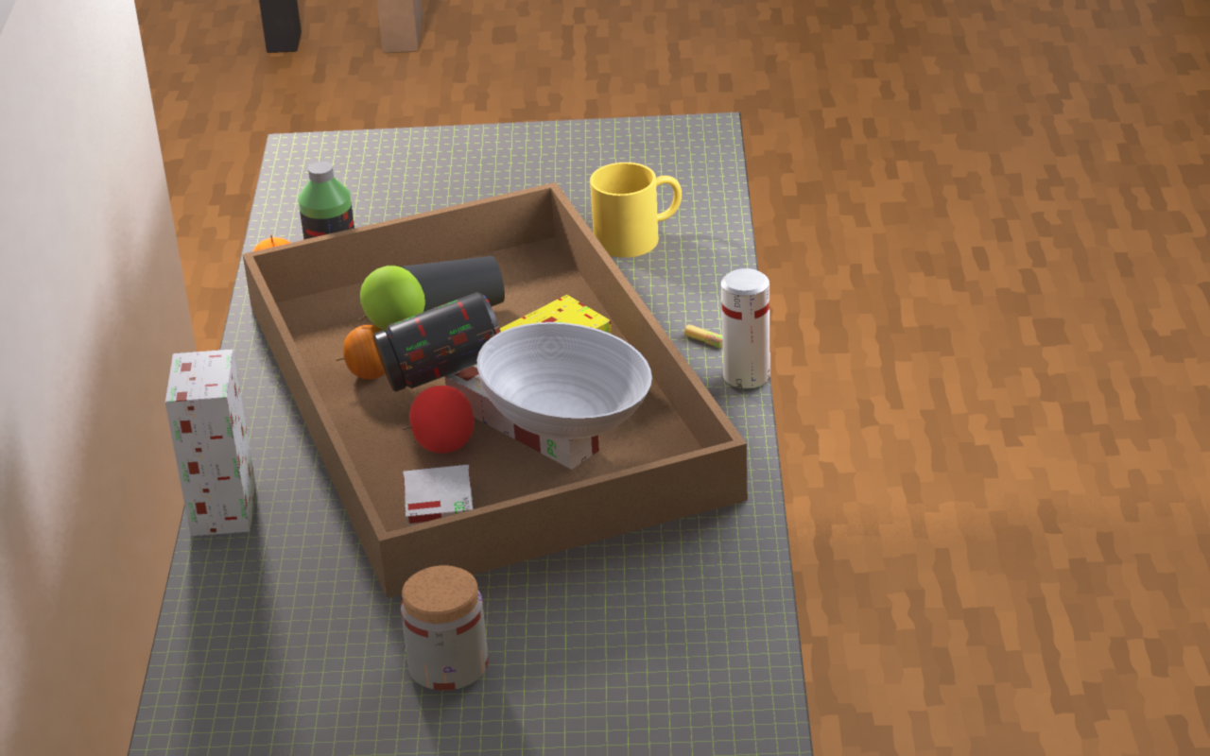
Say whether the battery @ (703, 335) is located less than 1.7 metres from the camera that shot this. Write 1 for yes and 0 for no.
0
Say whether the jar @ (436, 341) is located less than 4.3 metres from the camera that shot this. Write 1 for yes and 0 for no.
1
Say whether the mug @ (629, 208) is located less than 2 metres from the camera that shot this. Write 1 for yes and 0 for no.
0
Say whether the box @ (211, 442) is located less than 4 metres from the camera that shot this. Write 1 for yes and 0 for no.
1
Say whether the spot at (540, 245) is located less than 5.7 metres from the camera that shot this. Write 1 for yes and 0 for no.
1
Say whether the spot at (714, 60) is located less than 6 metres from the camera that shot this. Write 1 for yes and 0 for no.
1
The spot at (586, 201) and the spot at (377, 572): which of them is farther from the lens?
The farther one is the spot at (586, 201).
